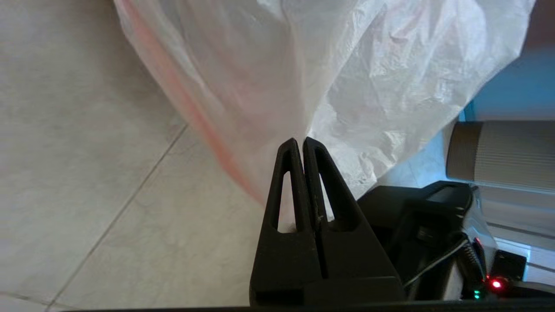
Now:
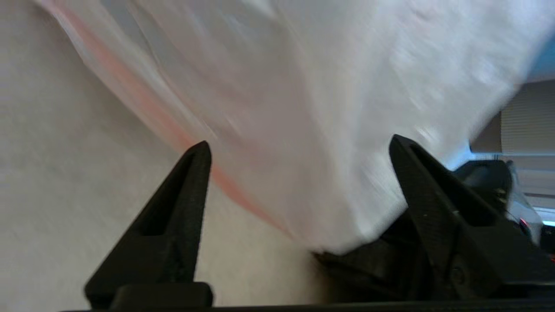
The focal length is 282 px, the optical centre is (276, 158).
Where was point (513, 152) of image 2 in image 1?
[484, 182]
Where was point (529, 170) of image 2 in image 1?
[494, 201]
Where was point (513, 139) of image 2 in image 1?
[484, 171]
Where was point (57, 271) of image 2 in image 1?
[45, 223]
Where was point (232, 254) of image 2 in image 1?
[209, 235]
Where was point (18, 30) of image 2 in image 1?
out of view
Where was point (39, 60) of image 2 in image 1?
[59, 24]
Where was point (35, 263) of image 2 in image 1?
[26, 213]
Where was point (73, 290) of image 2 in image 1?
[56, 244]
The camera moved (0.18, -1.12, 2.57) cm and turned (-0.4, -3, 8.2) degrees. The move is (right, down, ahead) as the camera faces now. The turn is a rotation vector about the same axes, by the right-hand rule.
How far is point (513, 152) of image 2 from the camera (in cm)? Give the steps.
In image 1: (484, 182)
Lens distortion: small
Corrected for the turn = (484, 182) rotated by (0.4, 3, -8.2) degrees = (509, 149)
Parallax in x = 509 − 513 = -4 px, too small to triangulate
Depth ≈ 97.1 cm
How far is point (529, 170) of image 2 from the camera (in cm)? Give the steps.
In image 1: (494, 201)
Lens distortion: small
Corrected for the turn = (494, 201) rotated by (0.4, 3, -8.2) degrees = (522, 167)
Parallax in x = 522 − 529 = -7 px, too small to triangulate
Depth ≈ 130.7 cm
